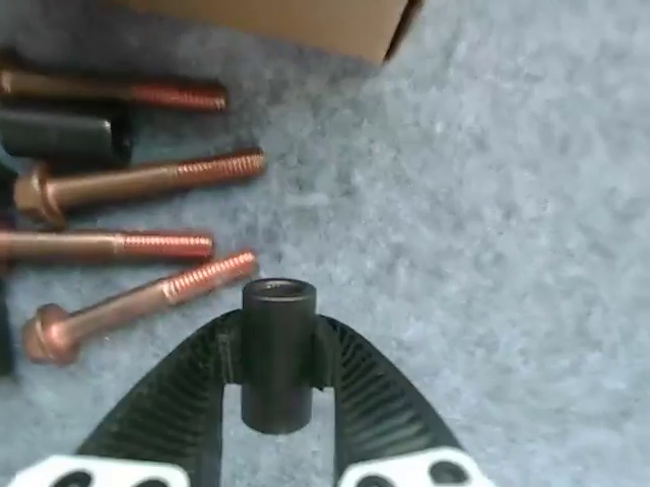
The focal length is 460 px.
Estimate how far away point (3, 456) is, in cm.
15.8
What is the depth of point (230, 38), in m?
0.153
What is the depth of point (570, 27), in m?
0.151
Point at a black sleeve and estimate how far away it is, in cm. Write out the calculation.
Pixel: (277, 366)
Opposite edges: (279, 278), (279, 433)
Size in the image = 433 - 278 = 155 px
Physical size ≈ 3.9 cm
Distance = focal length × physical size / size in the image = 460 × 3.9 / 155 = 11.6 cm
